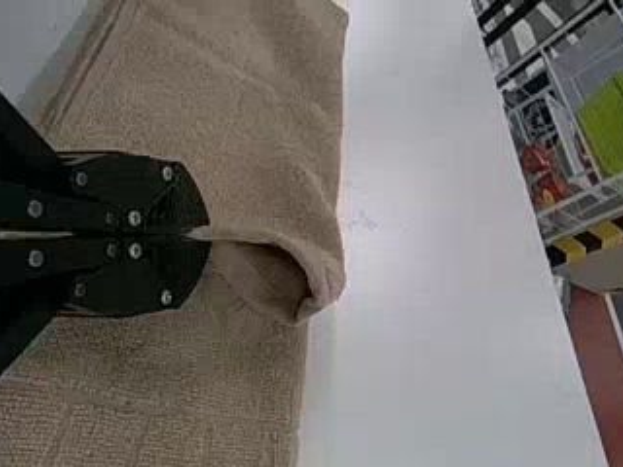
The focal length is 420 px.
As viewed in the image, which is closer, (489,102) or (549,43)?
(489,102)

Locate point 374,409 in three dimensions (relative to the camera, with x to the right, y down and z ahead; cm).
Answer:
(4.1, 11.3, 26.7)

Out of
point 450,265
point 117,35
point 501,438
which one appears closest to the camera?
point 117,35

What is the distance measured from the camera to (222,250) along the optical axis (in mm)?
238

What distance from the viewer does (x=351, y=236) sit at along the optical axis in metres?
0.321

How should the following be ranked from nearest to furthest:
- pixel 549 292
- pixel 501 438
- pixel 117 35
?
1. pixel 117 35
2. pixel 501 438
3. pixel 549 292

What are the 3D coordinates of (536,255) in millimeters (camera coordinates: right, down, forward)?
(269, 27, 482)

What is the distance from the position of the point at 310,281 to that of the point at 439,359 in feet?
0.484

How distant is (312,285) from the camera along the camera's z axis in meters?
0.235

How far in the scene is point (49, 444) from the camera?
173mm

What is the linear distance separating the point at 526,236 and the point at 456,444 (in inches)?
11.51

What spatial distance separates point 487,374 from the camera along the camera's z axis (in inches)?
13.50

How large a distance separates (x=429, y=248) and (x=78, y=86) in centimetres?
28.1

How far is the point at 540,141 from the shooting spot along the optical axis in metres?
2.052

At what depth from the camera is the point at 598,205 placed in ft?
5.841

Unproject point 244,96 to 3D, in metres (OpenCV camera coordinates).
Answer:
(-0.045, -0.094, 0.295)

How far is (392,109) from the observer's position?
43.4cm

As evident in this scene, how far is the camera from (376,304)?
30.7 cm

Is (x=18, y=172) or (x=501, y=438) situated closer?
(x=18, y=172)

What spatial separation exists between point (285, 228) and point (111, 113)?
11.4cm

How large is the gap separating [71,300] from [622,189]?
1711mm

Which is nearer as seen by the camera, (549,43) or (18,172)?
(18,172)

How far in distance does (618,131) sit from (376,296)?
1530mm
